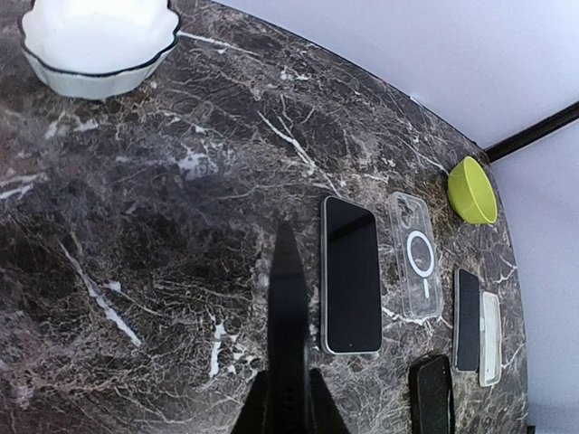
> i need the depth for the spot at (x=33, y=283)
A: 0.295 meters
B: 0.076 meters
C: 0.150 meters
C
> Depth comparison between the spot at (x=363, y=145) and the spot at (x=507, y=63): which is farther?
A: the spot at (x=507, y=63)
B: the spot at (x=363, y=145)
A
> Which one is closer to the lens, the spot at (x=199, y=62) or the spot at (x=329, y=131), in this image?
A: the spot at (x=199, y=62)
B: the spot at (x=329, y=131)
A
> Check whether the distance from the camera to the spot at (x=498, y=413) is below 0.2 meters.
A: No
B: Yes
A
